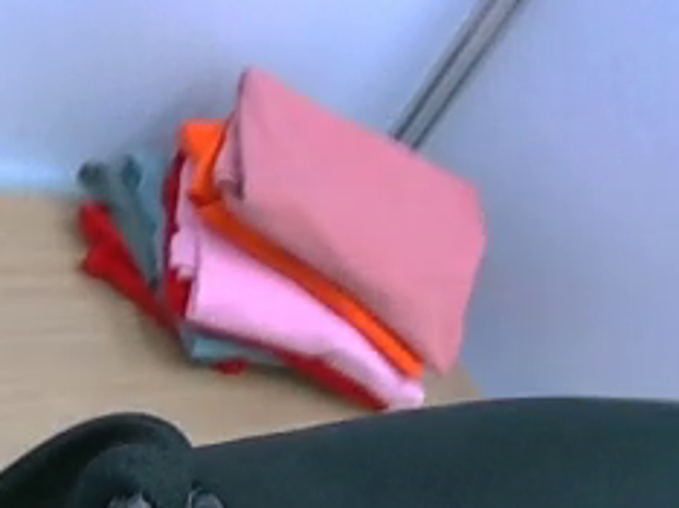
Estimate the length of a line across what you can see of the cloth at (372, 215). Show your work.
Actual size ≈ 25.7 cm
Edges: (237, 111), (471, 292)
Apparent size = √((471 - 237)² + (292 - 111)²) = 296 px
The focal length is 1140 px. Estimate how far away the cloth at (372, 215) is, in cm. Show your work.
Distance = focal length · actual size / apparent size = 1140 · 25.7 / 296 = 99.0 cm
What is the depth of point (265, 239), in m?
0.891
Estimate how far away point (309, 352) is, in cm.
93.3
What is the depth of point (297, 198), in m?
0.891
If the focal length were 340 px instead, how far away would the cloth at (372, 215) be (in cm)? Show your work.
Distance = focal length · actual size / apparent size = 340 · 25.7 / 296 = 29.5 cm
